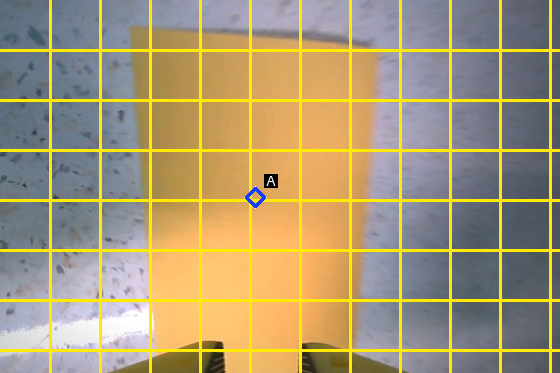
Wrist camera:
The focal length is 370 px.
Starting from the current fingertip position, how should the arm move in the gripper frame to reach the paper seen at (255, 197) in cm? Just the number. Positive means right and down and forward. -0.3, -1.6, +6.6
